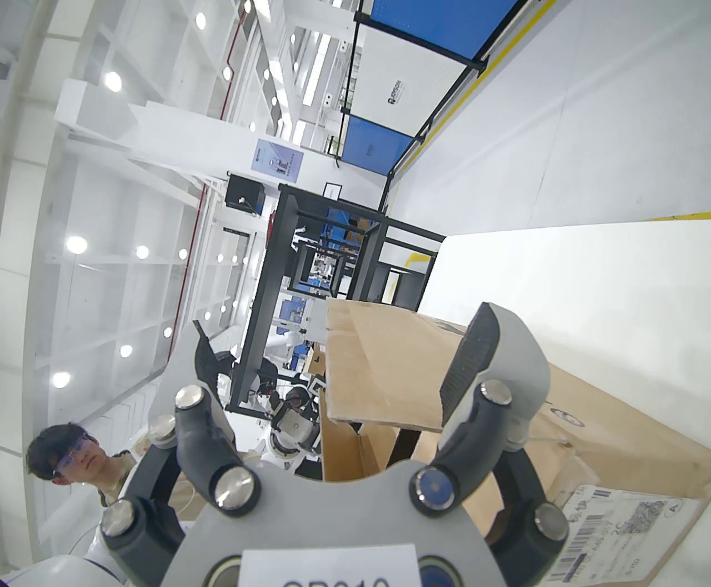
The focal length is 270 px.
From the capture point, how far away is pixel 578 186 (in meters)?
0.998

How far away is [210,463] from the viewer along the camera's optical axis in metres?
0.063

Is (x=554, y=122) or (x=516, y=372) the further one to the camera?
(x=554, y=122)

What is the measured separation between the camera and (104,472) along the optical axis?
0.821m

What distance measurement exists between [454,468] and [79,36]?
4.295 m

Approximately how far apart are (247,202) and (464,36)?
2934mm

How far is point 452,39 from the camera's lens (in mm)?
2059

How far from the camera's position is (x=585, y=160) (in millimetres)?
989

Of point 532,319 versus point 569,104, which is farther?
point 569,104

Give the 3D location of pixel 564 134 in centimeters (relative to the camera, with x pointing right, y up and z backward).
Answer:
(100.4, 72.6, -112.7)

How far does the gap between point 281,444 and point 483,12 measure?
116.79 inches

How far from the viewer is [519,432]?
0.249ft

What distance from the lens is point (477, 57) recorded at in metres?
2.153

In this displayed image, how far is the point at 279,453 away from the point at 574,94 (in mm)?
1817

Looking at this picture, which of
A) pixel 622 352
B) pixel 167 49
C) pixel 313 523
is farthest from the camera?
pixel 167 49

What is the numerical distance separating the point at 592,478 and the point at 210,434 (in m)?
0.186

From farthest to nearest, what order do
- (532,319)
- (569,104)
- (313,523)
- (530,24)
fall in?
(530,24)
(569,104)
(532,319)
(313,523)

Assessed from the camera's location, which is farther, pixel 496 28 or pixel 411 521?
pixel 496 28

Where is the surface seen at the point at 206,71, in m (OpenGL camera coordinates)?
(-2.241, 3.551, -4.019)

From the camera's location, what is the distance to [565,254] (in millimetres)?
331

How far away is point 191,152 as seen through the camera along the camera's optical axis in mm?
3292

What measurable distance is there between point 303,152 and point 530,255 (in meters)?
3.494

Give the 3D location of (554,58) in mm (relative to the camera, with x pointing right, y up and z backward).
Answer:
(1154, 1303, -1306)
